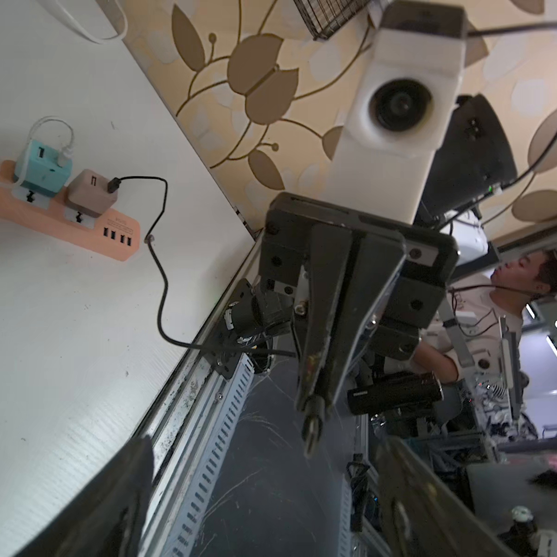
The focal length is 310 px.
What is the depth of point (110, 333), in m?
0.381
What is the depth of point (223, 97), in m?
0.677
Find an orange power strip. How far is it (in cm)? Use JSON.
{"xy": [107, 235], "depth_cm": 39.0}
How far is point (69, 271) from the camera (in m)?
0.367
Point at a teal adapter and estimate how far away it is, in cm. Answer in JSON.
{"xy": [45, 180], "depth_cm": 32.3}
